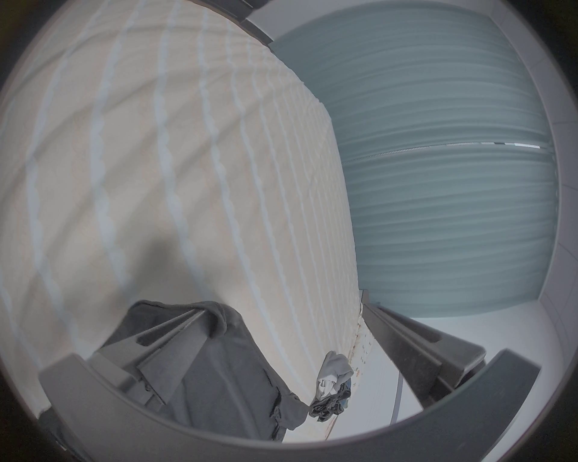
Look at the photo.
[INFO] far object the surface at column 189, row 199 vs the surface at column 375, row 115: the surface at column 375, row 115
[INFO] the surface at column 383, row 178 compared to the surface at column 327, row 120, nearer: the surface at column 327, row 120
[INFO] depth at the surface at column 381, row 201: 1197 millimetres
[INFO] real distance the surface at column 381, row 201 to the surface at column 375, row 277: 766 millimetres
[INFO] the surface at column 375, row 277 distance from viewpoint: 1429 millimetres
[INFO] depth reading for the surface at column 351, row 311: 915 millimetres
[INFO] line length the surface at column 383, row 178 to the surface at column 375, row 115: 528 millimetres
